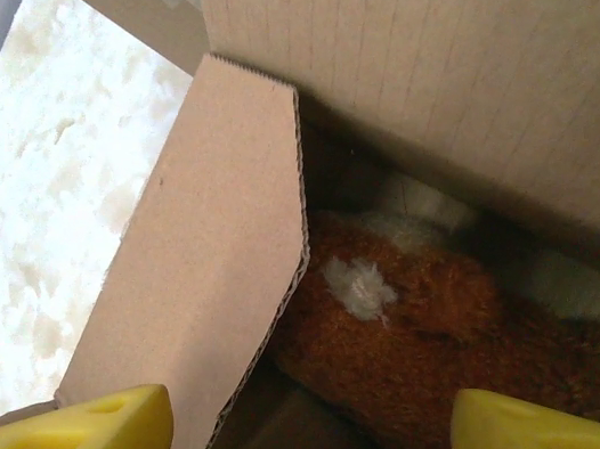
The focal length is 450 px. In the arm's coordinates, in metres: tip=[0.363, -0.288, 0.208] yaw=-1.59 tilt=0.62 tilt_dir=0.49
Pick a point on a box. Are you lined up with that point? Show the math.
Box: at (516, 88)
Spot straight below the gripper: (412, 329)
Gap right in the image: about 0.042 m
Gap up in the image: about 0.066 m
Image right, in the arm's axes = (cos(yaw), sin(yaw)) = (cos(-1.59), sin(-1.59)) = (-0.019, -1.000)
Image up, in the arm's axes = (-sin(yaw), cos(yaw)) = (1.000, -0.019)
Move = gap right * image right + gap up * image up = 0.042 * (-0.019, -1.000) + 0.066 * (1.000, -0.019) = (0.065, -0.043) m
Target = tip + move = (0.363, -0.288) + (0.065, -0.043) = (0.428, -0.331) m
Length of the move = sqrt(0.065^2 + (-0.043)^2) = 0.078 m
Lined up (within 0.02 m)? 0.078 >= 0.02, so no
